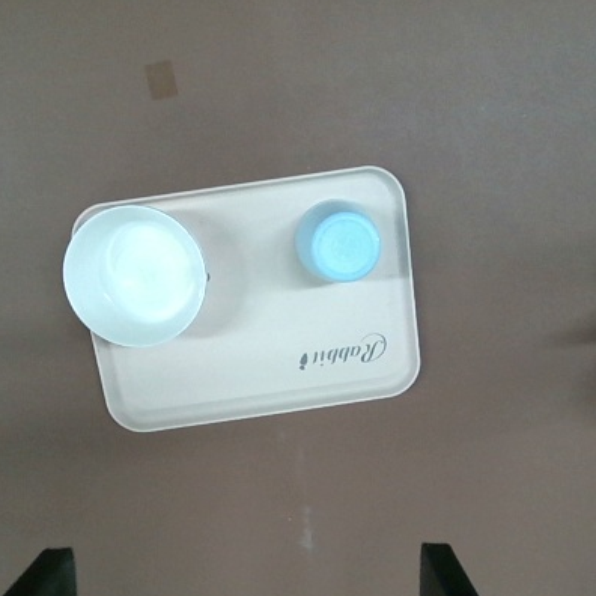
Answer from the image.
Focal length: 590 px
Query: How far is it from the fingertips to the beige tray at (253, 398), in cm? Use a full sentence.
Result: The separation between the fingertips and the beige tray measures 41.2 centimetres.
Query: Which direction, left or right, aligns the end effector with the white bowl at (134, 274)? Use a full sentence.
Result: Relative to my fingers, the white bowl is on my left.
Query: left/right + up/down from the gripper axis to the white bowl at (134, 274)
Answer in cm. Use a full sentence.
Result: Move the gripper 12.9 centimetres to the left and 8.6 centimetres up.
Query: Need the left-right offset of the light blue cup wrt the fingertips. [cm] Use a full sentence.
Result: The lateral move that lines the hand up with the light blue cup is 5.0 centimetres to the right.
